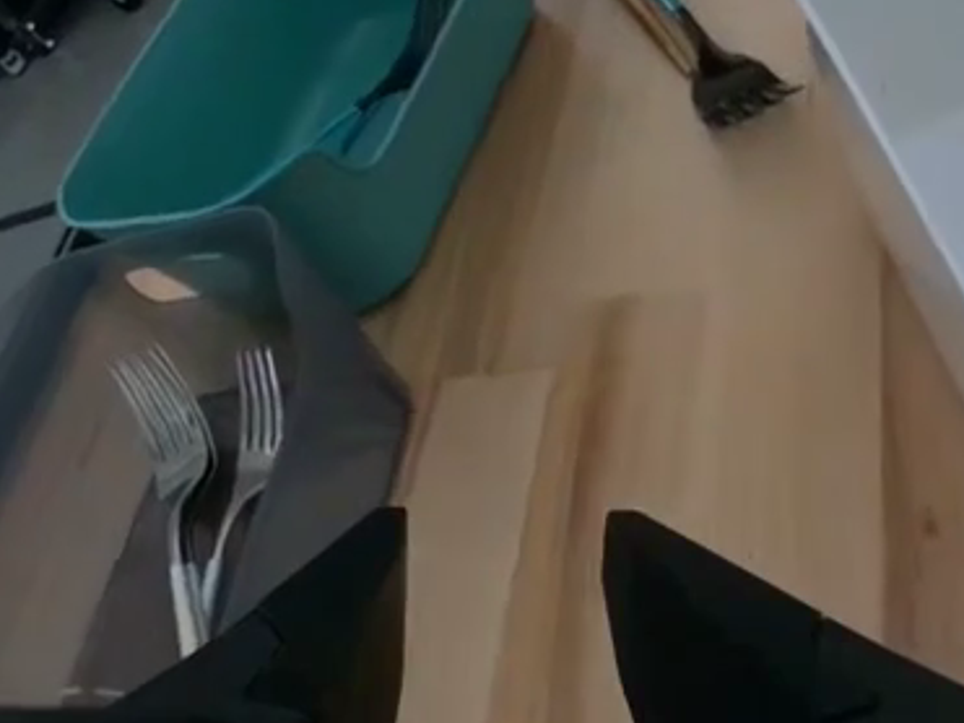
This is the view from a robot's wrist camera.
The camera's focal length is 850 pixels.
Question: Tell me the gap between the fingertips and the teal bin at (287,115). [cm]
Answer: 35.6 cm

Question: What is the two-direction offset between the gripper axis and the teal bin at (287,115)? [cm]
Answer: 8.8 cm left, 5.1 cm up

